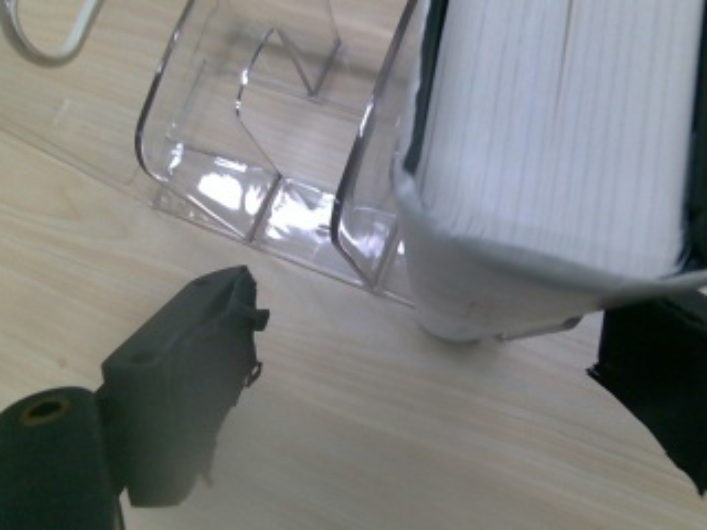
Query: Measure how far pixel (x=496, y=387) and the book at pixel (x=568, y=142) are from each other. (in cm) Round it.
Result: 22 cm
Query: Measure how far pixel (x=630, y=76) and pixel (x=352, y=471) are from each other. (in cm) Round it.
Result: 25 cm
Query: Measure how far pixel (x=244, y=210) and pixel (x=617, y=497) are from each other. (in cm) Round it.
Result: 26 cm
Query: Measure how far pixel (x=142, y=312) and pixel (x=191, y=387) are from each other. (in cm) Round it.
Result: 25 cm
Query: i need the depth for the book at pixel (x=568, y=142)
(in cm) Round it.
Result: 6 cm
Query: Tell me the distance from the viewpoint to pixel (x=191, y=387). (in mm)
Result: 72 mm
